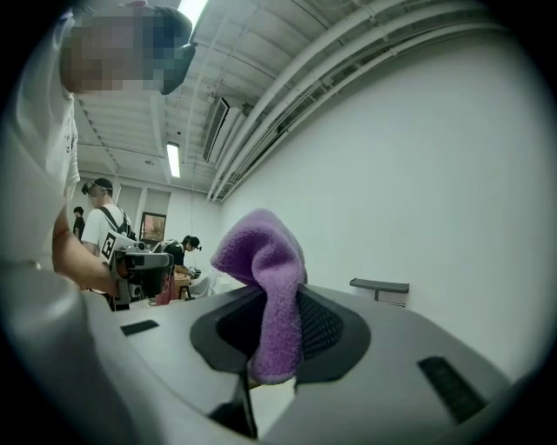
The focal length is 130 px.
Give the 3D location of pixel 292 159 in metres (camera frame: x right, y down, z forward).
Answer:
(0.136, -0.622, 1.225)

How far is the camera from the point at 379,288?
45.5cm

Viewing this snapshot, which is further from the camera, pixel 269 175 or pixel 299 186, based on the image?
pixel 269 175

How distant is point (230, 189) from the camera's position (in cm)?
292.3

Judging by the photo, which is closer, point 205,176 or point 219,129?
point 219,129

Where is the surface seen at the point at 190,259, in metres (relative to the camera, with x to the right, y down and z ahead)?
(-2.256, 0.940, 2.926)

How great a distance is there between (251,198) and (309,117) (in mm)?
1297

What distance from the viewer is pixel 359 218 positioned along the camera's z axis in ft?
2.172

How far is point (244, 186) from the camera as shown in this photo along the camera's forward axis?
2267 mm

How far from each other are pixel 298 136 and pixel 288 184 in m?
0.522

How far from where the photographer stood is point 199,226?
3.236m

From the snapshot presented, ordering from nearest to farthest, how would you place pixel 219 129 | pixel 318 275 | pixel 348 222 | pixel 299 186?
1. pixel 348 222
2. pixel 318 275
3. pixel 299 186
4. pixel 219 129

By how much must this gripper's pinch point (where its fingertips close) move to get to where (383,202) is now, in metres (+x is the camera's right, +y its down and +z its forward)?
(0.530, -0.156, 0.453)

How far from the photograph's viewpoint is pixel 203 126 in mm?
1548

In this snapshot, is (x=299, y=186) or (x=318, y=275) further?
(x=299, y=186)

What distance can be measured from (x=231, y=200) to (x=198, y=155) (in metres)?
1.159

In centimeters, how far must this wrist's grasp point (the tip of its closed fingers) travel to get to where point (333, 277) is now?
77.1

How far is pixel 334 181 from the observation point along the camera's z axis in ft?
2.694

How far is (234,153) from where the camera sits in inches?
69.71

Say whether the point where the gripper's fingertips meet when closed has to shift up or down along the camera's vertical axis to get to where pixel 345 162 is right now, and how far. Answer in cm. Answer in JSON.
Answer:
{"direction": "up", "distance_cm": 44.7}

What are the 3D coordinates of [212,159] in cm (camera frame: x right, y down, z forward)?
(-113.9, -108.6, 200.9)

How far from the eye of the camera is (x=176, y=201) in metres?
3.017

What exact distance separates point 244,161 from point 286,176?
1108 mm

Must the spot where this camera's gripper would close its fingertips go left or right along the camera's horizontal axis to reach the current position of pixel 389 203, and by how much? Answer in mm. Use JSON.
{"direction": "right", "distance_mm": 546}

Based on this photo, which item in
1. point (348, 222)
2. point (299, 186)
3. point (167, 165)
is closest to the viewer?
point (348, 222)

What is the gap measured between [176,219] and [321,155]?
364.1cm

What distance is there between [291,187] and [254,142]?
0.968m
